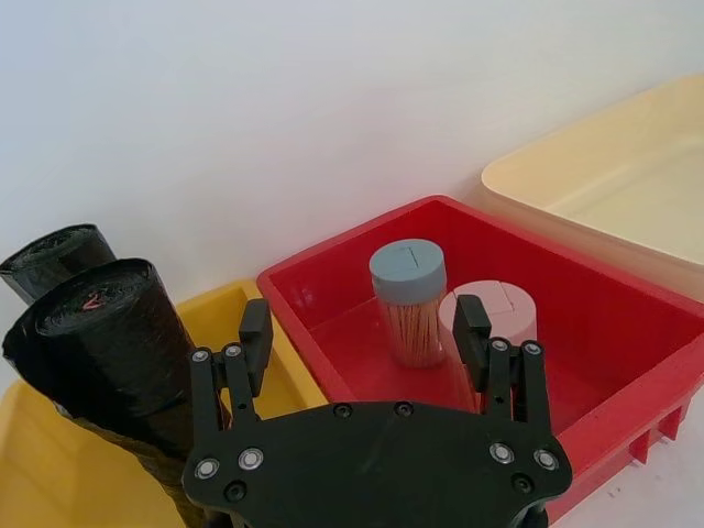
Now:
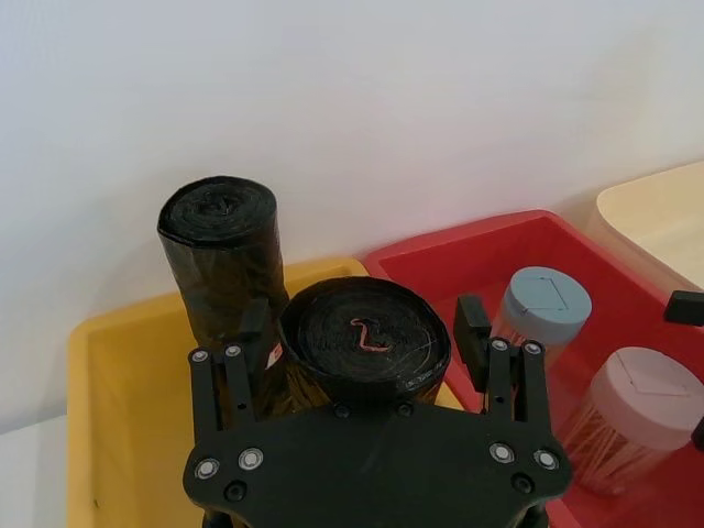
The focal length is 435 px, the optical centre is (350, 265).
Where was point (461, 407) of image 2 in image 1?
[310, 372]
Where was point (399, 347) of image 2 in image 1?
[108, 293]
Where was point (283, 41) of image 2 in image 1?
[102, 115]
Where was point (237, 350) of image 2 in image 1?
on the gripper
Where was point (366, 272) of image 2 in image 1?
[258, 286]
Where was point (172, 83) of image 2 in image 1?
[23, 169]
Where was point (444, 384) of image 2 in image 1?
[299, 357]
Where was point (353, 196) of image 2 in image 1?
[226, 224]
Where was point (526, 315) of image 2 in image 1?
[383, 282]
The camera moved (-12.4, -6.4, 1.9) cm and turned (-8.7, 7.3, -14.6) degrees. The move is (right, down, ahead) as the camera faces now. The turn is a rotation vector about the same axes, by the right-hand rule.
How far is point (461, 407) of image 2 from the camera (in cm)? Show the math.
Match in image 1: (310, 372)
Lens distortion: small
Corrected for the turn = (310, 372) rotated by (8.7, -7.3, 14.6) degrees = (238, 286)
Shift in x = 238 − 461 = -223 px
Pixels from centre = 238 − 350 = -112 px
Depth = (focal length × move right − pixels from centre × move ahead) / shift = (435 × (-12.4) − (-112) × 1.9) / (-223) = (-5394 − (-212.8)) / (-223) = -5181.2 / (-223) = 23.2 cm
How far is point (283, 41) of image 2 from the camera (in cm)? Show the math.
Match in image 1: (102, 115)
Lens distortion: small
Corrected for the turn = (102, 115) rotated by (8.7, -7.3, 14.6) degrees = (62, -58)
Shift in x = 62 − 283 = -221 px
Pixels from centre = 62 − 350 = -288 px
Depth = (focal length × move right − pixels from centre × move ahead) / shift = (435 × (-12.4) − (-288) × 1.9) / (-221) = (-5394 − (-547.2)) / (-221) = -4846.8 / (-221) = 21.9 cm
